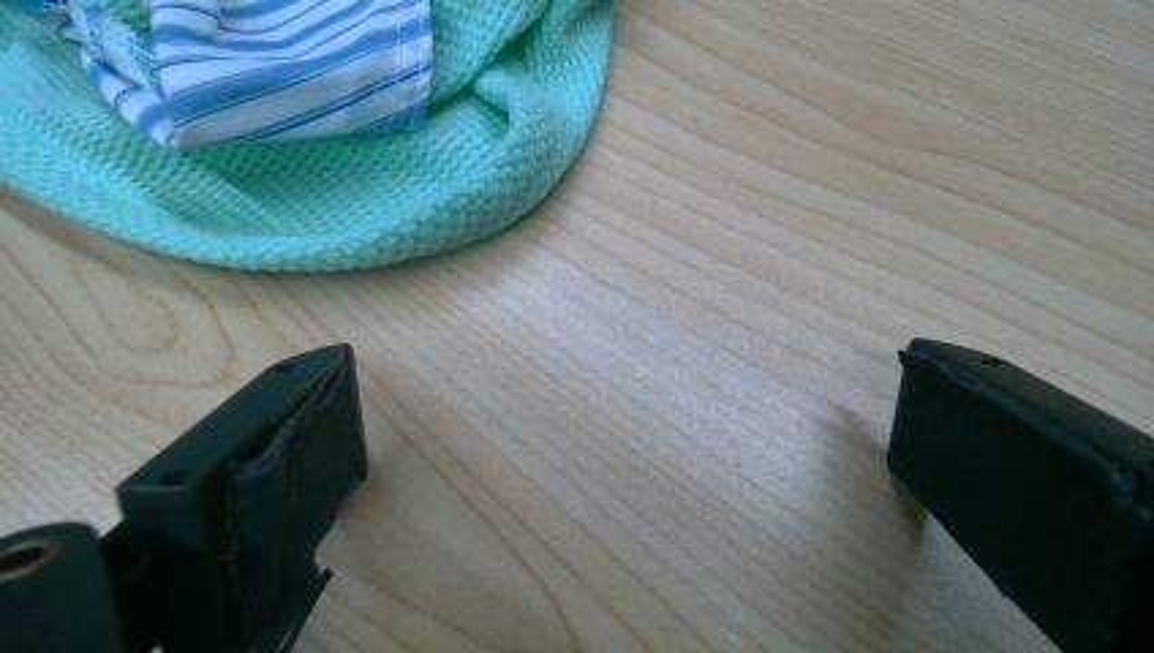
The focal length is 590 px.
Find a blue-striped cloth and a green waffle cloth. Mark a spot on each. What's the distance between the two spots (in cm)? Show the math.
Blue-striped cloth: pixel (251, 69), depth ≈ 10.7 cm
Green waffle cloth: pixel (347, 202), depth ≈ 12.0 cm
Offset in the image plane ≈ 2.5 cm
Depth offset = 12.0 - 10.7 = 1.3 cm
Total distance = √(offset in the image plane² + depth offset²) = √(2.5² + 1.3²) = 2.8 cm
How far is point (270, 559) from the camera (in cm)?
6.1
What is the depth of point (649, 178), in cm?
12.8
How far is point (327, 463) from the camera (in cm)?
7.5
